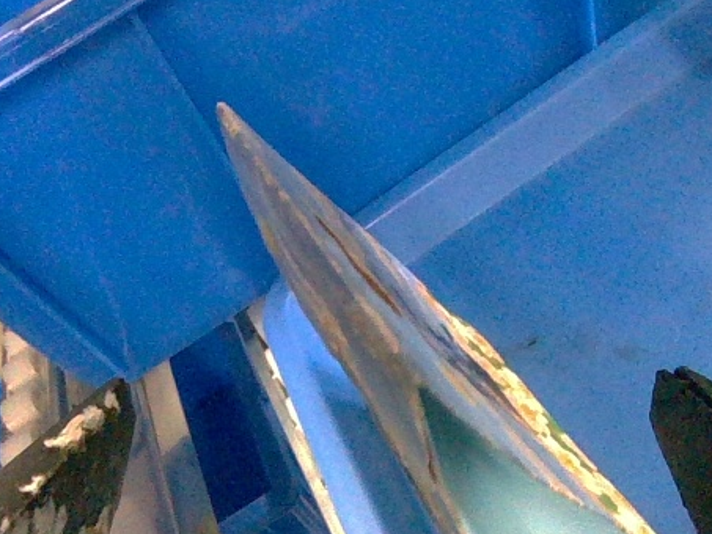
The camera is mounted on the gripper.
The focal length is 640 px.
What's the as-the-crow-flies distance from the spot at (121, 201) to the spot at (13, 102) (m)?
around 0.056 m
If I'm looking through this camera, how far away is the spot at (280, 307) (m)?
around 0.307 m
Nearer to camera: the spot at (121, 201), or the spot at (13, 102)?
the spot at (13, 102)
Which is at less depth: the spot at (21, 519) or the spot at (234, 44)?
the spot at (21, 519)
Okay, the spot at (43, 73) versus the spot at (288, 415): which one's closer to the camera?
the spot at (43, 73)
